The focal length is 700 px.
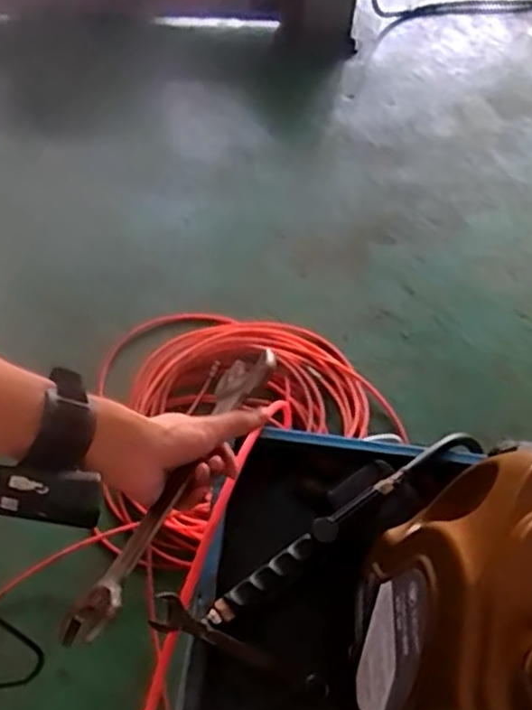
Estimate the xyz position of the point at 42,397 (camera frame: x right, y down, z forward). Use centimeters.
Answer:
(-14.7, 2.8, 44.7)

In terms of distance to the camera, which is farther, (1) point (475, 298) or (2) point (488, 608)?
(1) point (475, 298)

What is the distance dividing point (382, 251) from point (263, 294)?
314 millimetres

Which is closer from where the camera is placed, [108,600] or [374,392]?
[108,600]

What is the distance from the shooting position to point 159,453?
1.621 feet

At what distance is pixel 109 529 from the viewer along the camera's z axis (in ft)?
4.435

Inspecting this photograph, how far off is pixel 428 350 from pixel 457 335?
73mm

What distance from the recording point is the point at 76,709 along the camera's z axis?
3.810ft

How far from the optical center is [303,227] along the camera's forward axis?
1.883 meters

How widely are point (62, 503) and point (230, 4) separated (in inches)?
94.14

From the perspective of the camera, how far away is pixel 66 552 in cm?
131.9

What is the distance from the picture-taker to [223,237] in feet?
6.430

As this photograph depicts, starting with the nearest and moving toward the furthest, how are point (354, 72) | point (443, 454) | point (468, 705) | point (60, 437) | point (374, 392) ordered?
point (468, 705)
point (60, 437)
point (443, 454)
point (374, 392)
point (354, 72)

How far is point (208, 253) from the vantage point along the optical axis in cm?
197.2

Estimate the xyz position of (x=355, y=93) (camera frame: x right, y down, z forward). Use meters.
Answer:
(0.259, -0.775, 2.275)

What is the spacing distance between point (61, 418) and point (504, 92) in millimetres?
2126

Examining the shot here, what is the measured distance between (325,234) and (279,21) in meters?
0.934

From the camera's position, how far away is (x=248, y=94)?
234.6cm

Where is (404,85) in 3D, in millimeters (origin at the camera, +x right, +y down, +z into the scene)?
(409, -806, 2317)

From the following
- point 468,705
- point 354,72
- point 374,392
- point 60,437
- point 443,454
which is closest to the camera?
point 468,705

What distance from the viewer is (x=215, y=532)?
62.8 centimetres

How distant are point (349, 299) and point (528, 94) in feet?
3.077
